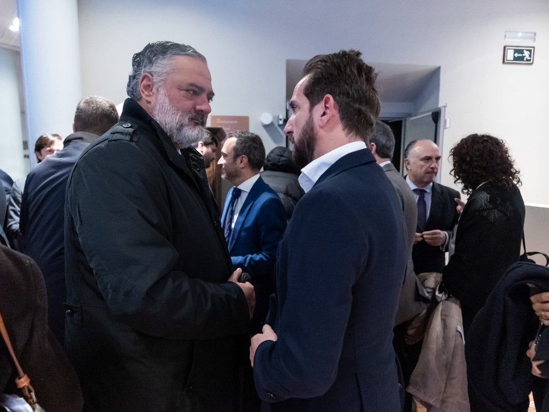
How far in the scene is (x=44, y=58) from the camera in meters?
3.73

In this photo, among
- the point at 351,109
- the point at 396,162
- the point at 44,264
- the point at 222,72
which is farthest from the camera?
the point at 396,162

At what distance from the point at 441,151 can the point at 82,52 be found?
4684 millimetres

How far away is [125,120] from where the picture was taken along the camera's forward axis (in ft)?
3.53

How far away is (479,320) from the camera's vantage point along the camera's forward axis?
1186 mm

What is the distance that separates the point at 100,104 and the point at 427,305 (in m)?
2.14

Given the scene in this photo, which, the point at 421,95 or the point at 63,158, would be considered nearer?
the point at 63,158

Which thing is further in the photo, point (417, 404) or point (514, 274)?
point (417, 404)

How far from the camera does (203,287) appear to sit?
98 cm

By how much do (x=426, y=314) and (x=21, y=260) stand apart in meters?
2.00

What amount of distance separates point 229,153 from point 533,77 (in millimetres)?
4802

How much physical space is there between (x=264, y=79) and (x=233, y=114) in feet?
1.94

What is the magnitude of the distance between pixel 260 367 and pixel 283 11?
15.1 feet

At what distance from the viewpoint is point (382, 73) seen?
5.10 metres

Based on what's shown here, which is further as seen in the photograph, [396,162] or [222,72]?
[396,162]

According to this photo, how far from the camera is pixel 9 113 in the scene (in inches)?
196

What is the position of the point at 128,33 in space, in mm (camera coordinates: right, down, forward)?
(-1724, -2030, 4188)

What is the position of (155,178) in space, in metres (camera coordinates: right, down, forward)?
(-0.32, -0.07, 0.96)

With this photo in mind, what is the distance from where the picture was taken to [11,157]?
16.1ft

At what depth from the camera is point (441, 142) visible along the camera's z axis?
15.6 feet

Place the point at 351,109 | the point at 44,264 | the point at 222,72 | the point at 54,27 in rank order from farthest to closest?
the point at 222,72 → the point at 54,27 → the point at 44,264 → the point at 351,109

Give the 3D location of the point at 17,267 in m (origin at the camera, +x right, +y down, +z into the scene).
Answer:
(-0.53, 0.13, 0.73)

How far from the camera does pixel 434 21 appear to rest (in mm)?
4734
